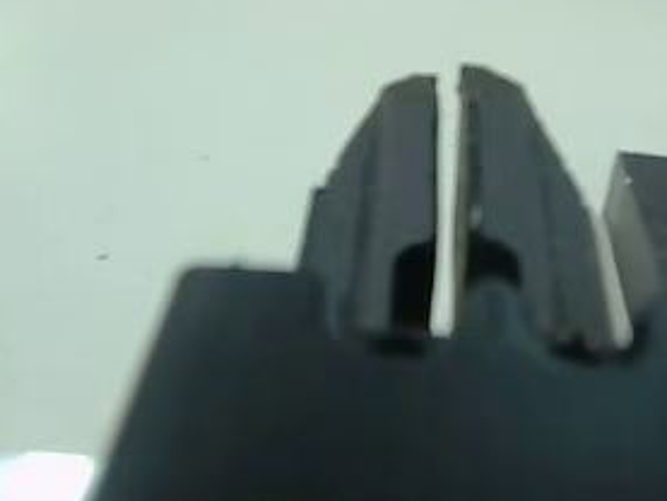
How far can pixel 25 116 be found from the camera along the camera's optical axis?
28.8 centimetres

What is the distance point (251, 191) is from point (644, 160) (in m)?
0.134

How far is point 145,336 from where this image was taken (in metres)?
0.191

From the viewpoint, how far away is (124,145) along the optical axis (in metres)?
0.273

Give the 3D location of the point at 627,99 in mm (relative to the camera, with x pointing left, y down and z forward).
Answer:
(-148, -75, 337)

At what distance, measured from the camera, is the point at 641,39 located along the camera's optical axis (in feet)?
1.375

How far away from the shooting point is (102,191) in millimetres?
246

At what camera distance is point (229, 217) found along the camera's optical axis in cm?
23.6

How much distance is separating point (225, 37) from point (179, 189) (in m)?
0.155

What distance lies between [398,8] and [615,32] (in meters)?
0.142

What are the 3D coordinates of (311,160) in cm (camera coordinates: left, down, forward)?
(0.8, -3.4, 27.0)

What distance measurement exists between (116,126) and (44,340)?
4.64 inches

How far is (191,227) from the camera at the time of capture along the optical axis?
0.230 meters

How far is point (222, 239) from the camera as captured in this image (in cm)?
22.5

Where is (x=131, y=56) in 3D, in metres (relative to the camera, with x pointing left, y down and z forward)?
(0.095, -0.092, 0.343)

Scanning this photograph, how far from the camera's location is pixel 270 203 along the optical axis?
0.798ft
